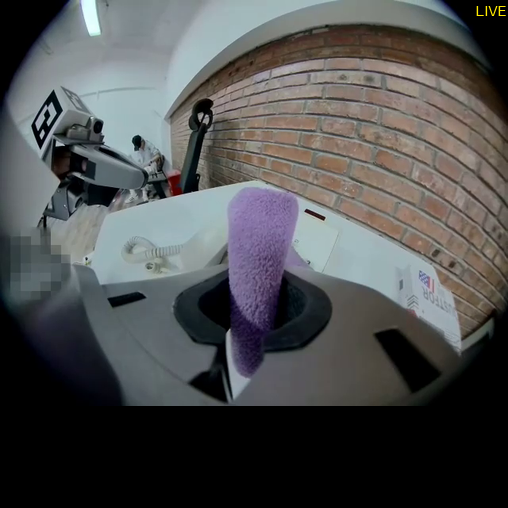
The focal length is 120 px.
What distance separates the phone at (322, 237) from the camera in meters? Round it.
Approximately 0.16 meters
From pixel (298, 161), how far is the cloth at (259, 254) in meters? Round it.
Approximately 0.44 meters
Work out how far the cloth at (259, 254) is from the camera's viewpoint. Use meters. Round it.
Approximately 0.06 meters
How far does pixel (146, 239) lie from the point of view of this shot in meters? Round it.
Approximately 0.17 meters
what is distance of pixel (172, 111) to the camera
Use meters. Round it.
Approximately 1.43 meters
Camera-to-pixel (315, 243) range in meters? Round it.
Approximately 0.16 meters
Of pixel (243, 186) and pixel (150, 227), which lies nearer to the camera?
Pixel (150, 227)
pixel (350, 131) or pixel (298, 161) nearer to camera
Pixel (350, 131)
